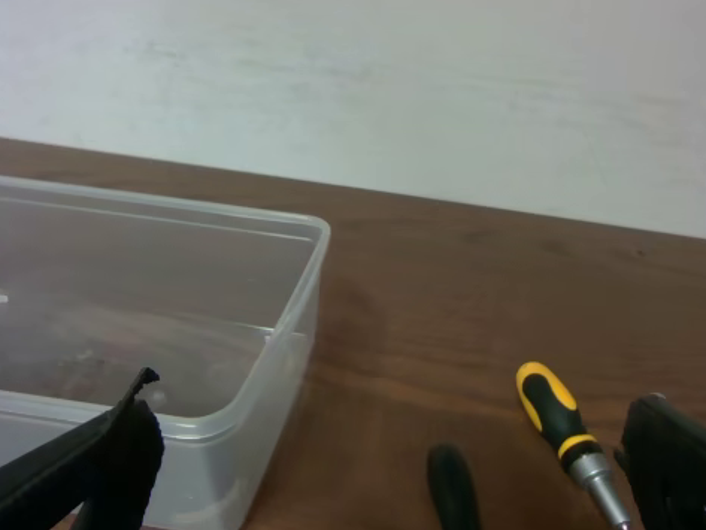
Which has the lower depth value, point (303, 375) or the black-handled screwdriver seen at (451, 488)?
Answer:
The black-handled screwdriver seen at (451, 488)
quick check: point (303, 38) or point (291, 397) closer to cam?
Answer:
Point (291, 397)
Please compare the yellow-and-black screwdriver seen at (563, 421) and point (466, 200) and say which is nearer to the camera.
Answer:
The yellow-and-black screwdriver seen at (563, 421)
